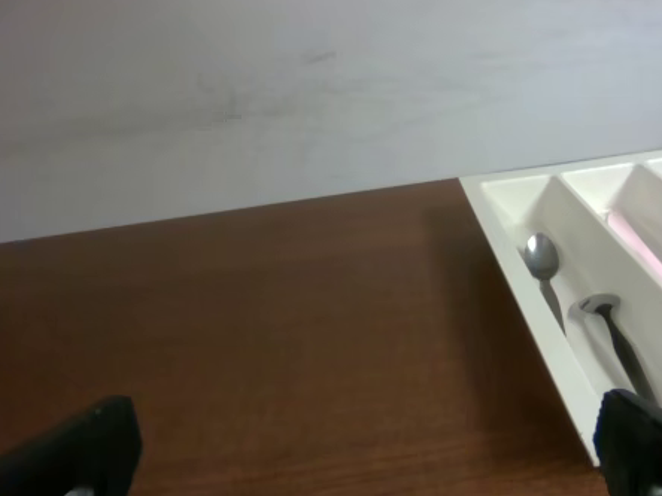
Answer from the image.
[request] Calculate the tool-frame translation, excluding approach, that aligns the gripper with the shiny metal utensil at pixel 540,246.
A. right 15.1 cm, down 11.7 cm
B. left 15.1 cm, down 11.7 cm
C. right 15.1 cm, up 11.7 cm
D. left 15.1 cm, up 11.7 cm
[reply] A.
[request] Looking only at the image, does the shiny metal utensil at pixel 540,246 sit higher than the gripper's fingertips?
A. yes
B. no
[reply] A.
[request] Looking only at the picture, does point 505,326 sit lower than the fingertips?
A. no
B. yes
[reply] A.
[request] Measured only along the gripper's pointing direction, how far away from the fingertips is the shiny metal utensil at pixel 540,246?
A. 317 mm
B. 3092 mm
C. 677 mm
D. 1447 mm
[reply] A.
